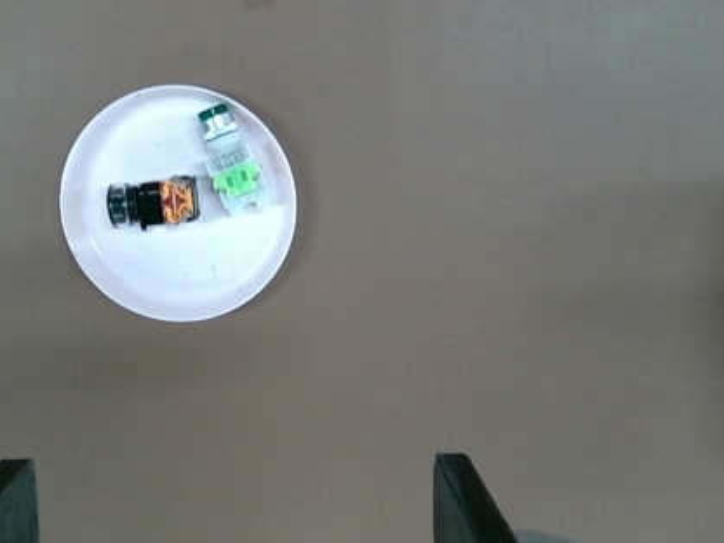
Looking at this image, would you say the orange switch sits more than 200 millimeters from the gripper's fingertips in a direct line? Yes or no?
Yes

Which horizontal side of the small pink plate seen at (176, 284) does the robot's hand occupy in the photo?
Right

